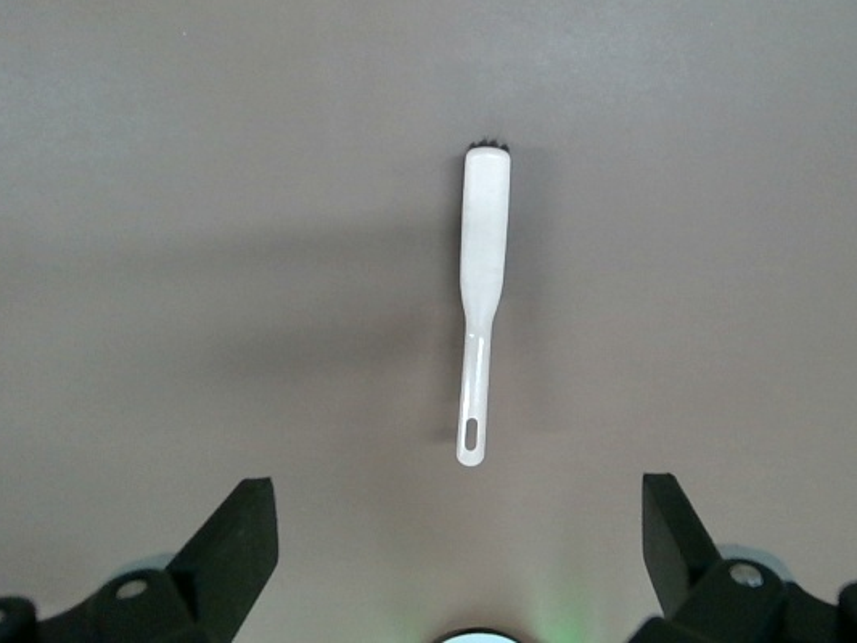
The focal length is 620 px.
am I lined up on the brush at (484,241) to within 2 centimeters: no
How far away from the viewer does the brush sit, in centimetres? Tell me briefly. It's roughly 54.3 centimeters from the lens.
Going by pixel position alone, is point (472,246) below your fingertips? No.
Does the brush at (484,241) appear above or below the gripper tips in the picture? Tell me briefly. The brush at (484,241) appears above the gripper tips in the picture.
